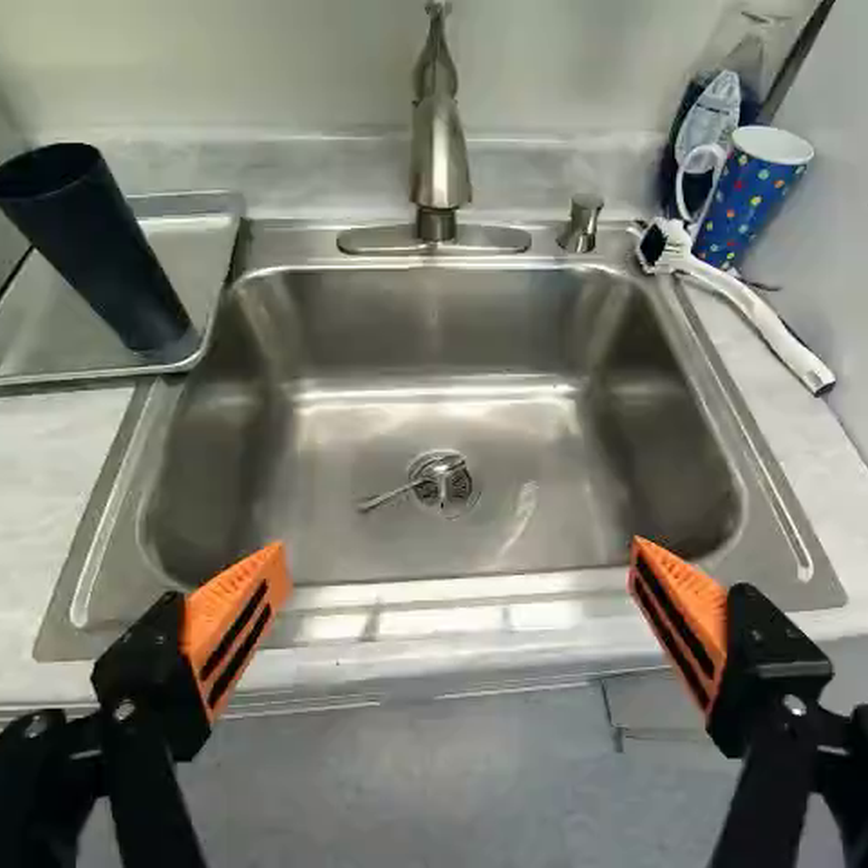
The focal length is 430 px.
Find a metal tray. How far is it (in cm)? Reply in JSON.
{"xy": [42, 335], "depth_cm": 46.6}
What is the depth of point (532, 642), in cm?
33.0
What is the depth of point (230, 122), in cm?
53.9
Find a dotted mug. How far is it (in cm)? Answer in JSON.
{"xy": [769, 158], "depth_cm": 45.2}
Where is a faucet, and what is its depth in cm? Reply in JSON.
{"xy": [440, 161], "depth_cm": 32.1}
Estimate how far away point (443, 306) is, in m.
0.610
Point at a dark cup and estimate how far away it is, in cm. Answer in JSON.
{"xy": [62, 194], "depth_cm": 31.8}
